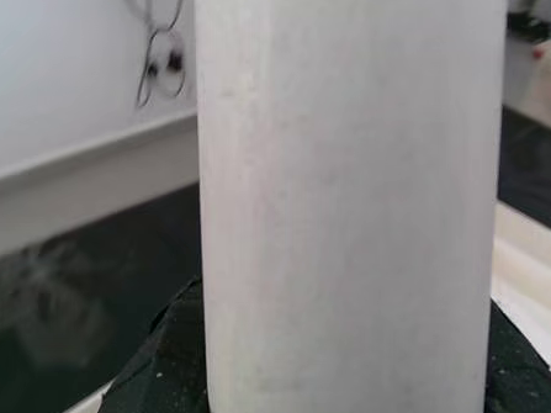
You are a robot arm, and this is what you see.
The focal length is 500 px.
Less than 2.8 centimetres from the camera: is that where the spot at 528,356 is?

No.

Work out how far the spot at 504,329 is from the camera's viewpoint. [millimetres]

75 millimetres.

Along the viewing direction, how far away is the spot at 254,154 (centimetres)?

5.6 centimetres.

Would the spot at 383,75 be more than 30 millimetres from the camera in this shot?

Yes.

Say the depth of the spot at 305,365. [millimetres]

55 millimetres.

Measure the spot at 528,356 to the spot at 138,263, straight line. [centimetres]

35.9 centimetres.

